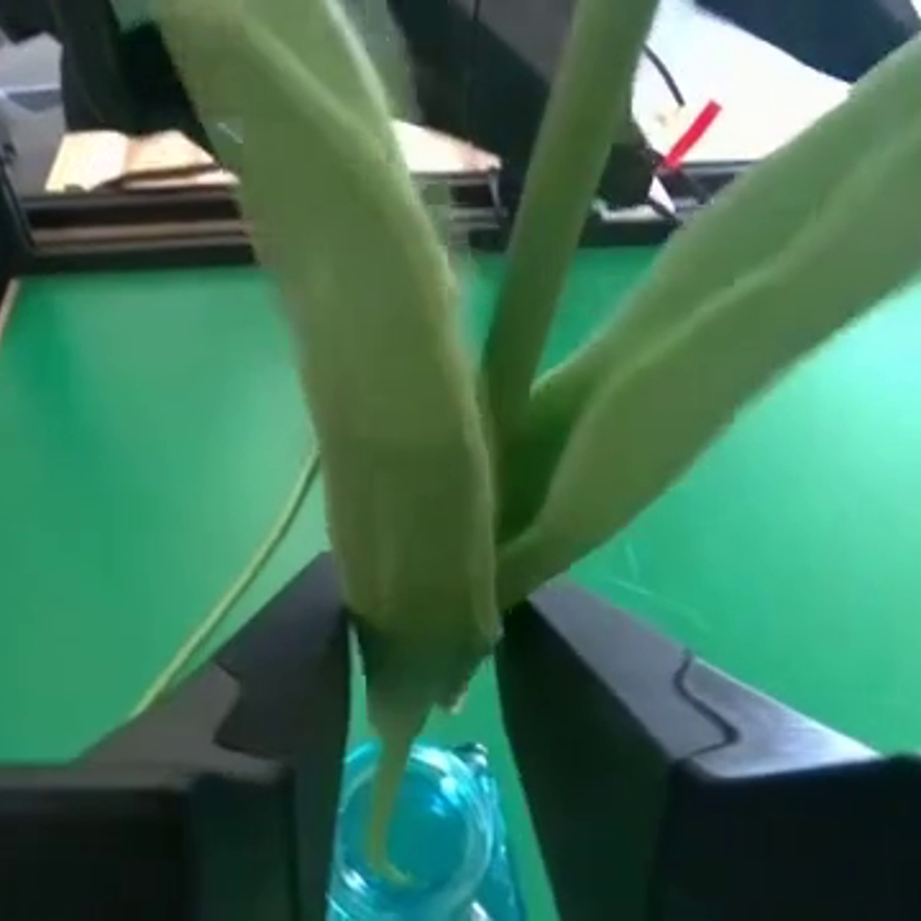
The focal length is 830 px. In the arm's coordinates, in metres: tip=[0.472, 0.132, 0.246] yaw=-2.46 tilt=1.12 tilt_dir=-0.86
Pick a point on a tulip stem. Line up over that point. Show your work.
Tulip stem: pixel (556, 208)
Where the gripper would land: (444, 594)
Error right in the picture: about 0.009 m
Error up in the picture: about 0.007 m
Picture right, in the arm's axes = (cos(yaw), sin(yaw)) = (cos(-2.46), sin(-2.46)) = (-0.777, -0.630)
Picture up, in the arm's axes = (-sin(yaw), cos(yaw)) = (0.630, -0.777)
Move = error right * picture right + error up * picture up = 0.009 * (-0.777, -0.630) + 0.007 * (0.630, -0.777) = (-0.003, -0.011) m
Target = tip + move = (0.472, 0.132) + (-0.003, -0.011) = (0.469, 0.121) m
Distance to move = sqrt((-0.003)^2 + (-0.011)^2) = 0.011 m
Lined up already (within 0.02 m)? 0.011 < 0.02, so yes
